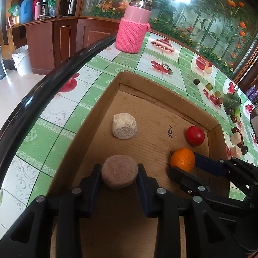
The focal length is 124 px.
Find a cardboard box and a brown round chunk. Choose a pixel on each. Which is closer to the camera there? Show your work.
Cardboard box: pixel (160, 91), depth ≈ 17.4 cm
Brown round chunk: pixel (119, 175), depth ≈ 9.8 cm
Depths: 9.8 < 17.4
Answer: brown round chunk
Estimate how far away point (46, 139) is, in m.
0.13
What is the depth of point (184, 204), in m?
0.07
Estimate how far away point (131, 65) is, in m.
0.26
